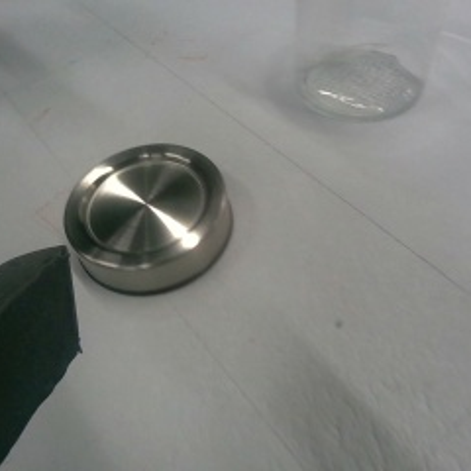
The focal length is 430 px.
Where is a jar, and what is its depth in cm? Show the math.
Pixel: (362, 67)
Edge pixels: (295, 59), (430, 59)
Span in the image = 430 − 295 = 135 px
Physical span ≈ 8.5 cm
Depth = focal length × physical span / span in the image = 430 × 8.5 / 135 = 27.1 cm
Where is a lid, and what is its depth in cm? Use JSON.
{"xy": [150, 214], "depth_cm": 18.4}
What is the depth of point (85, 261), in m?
0.179
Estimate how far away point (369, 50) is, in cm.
27.7
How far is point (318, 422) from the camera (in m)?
0.146
